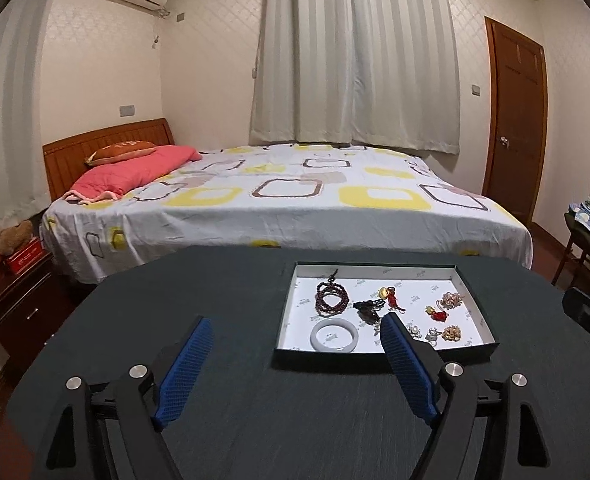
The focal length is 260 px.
Prompt: Which one is less deep in the scene, the spot at (111, 375) or the spot at (154, 81)?
Response: The spot at (111, 375)

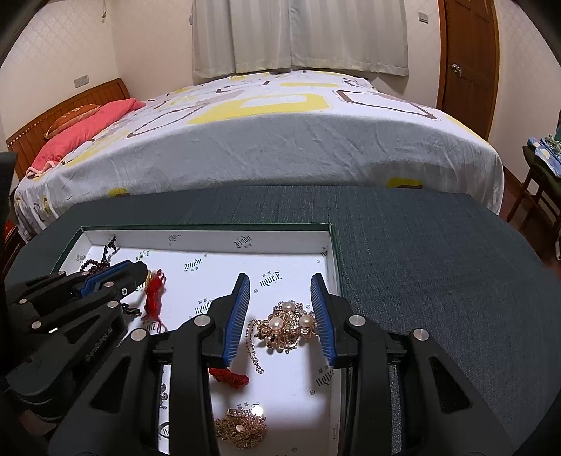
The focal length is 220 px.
Prompt: Which one is less deep in the scene, the spot at (396, 203) or the spot at (222, 165)?
Response: The spot at (396, 203)

